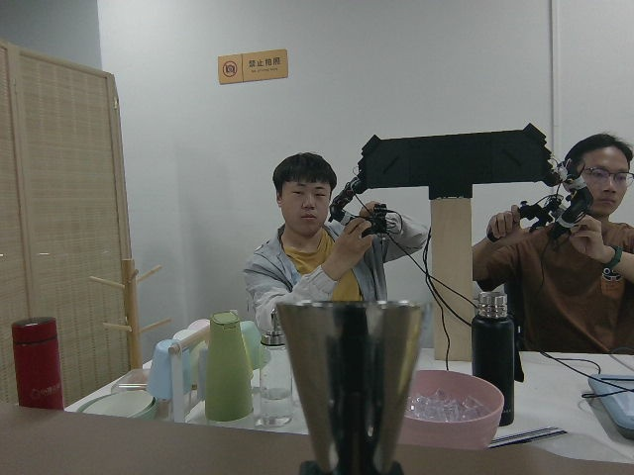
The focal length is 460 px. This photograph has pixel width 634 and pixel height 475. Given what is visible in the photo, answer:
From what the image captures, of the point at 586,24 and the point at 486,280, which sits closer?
the point at 486,280

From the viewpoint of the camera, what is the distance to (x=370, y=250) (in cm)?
149.2

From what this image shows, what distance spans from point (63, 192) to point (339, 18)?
5.270 ft

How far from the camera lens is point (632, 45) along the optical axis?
6.925ft

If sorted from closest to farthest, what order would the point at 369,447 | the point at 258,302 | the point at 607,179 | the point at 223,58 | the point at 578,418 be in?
the point at 369,447
the point at 578,418
the point at 258,302
the point at 607,179
the point at 223,58

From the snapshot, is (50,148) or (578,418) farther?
(50,148)

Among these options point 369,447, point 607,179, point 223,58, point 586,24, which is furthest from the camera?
point 223,58

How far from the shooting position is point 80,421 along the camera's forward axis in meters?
0.648

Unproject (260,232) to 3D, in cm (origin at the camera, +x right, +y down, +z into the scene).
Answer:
(-32.1, -4.5, 257.6)

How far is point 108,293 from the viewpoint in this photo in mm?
1829

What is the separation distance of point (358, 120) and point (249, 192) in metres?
0.714

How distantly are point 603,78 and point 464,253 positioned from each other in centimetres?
164.6

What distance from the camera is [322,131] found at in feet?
8.072

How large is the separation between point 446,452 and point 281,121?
2193 millimetres

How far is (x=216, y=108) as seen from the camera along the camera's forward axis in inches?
101.46

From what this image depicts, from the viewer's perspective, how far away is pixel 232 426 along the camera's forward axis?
66.0 centimetres

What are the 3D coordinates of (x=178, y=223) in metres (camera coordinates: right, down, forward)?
(-0.805, -0.098, 2.676)

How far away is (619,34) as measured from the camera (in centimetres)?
211.9

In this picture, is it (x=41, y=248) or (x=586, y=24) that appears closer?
(x=41, y=248)

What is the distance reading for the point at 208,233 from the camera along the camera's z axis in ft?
8.661

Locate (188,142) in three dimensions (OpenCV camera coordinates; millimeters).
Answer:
(-735, -554, 2629)

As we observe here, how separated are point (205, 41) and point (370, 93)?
98.1 cm

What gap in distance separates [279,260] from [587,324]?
0.988m
